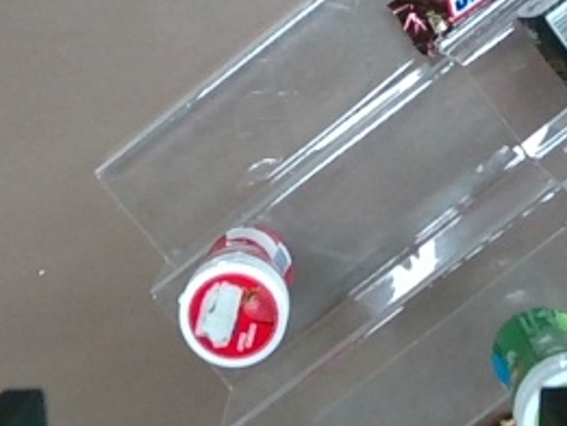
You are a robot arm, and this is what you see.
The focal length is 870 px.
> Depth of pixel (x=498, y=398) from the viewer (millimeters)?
532 millimeters.
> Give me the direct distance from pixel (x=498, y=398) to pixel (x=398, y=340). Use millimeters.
73 millimeters.
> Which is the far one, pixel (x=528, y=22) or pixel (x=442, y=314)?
Pixel (x=442, y=314).
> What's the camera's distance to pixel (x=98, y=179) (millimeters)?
607 millimeters.
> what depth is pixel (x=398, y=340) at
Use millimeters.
521 millimeters.
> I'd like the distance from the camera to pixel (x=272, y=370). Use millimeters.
570 millimeters.
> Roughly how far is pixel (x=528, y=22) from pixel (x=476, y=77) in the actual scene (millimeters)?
158 millimeters.
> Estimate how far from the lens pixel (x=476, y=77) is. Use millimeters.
582 millimeters.
